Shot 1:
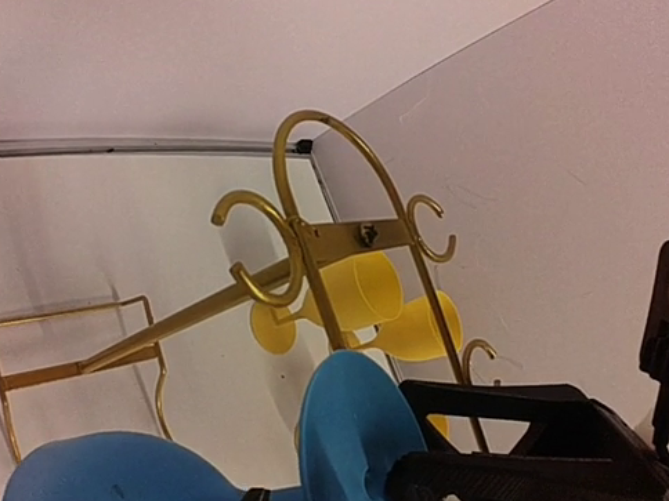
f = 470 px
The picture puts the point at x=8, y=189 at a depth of 14.7in.
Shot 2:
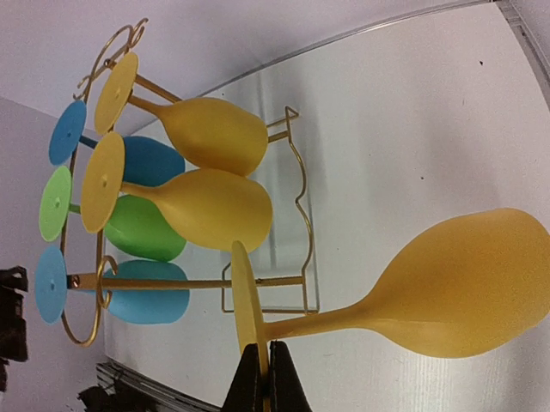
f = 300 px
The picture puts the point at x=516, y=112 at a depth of 12.2in.
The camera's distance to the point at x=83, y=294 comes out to 29.0in.
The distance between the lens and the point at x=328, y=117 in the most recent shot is 19.0in.
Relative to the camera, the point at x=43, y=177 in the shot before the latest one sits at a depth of 16.0in.
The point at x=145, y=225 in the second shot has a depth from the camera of 12.3in.
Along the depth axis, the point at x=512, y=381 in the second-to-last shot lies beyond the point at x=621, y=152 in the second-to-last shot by 5.2in.
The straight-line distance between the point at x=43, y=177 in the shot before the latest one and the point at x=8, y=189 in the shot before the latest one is 1.6in.
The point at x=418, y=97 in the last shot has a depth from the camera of 15.7in.
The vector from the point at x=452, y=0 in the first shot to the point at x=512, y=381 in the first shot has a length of 21.8in.
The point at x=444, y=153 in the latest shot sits 14.4in from the camera.
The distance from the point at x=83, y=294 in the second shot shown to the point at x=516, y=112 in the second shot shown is 42.6in.
